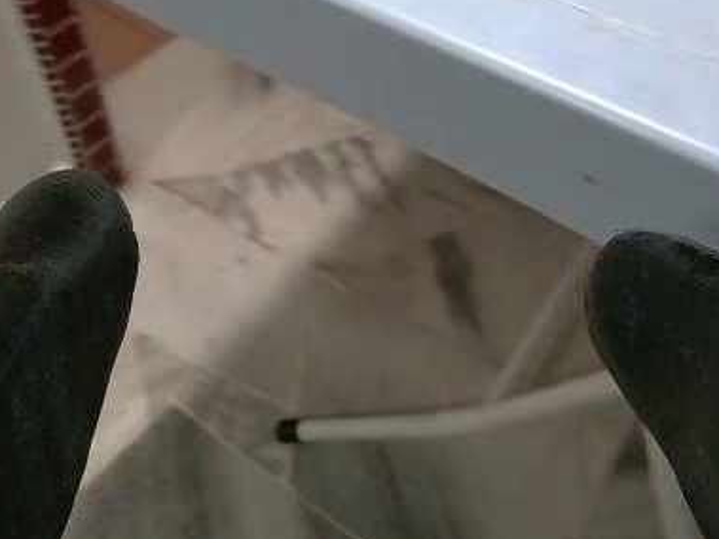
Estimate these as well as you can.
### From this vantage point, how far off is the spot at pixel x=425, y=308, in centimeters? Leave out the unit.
97.1

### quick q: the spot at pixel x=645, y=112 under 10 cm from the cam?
No.

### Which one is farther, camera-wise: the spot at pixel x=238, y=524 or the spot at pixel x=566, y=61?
spot at pixel x=238, y=524

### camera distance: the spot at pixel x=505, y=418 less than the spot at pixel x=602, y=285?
No.

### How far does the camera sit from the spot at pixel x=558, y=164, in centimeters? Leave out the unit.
19.7

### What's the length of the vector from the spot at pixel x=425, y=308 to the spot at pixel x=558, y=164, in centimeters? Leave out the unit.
77.9

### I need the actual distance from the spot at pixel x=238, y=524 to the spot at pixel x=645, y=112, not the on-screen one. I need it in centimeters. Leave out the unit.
76.4

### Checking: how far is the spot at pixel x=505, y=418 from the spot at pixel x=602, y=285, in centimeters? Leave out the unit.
68.9

